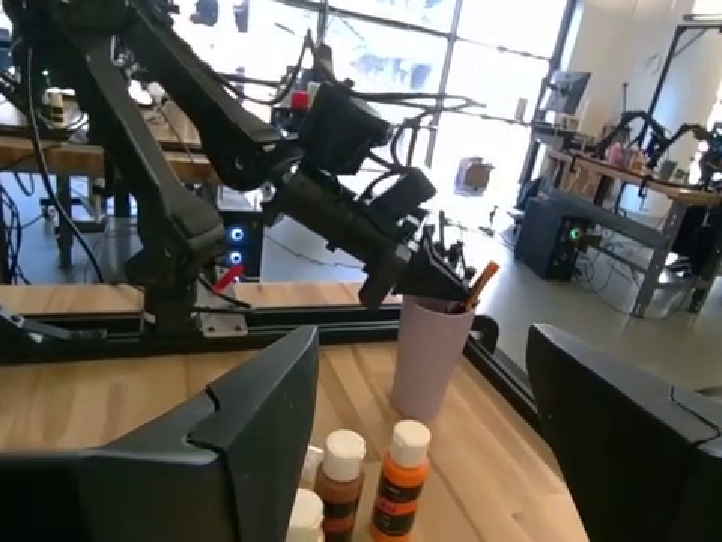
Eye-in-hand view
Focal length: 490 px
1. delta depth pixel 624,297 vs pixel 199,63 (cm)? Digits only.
271
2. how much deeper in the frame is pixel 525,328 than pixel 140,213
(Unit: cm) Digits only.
216
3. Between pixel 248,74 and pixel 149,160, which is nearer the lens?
pixel 149,160
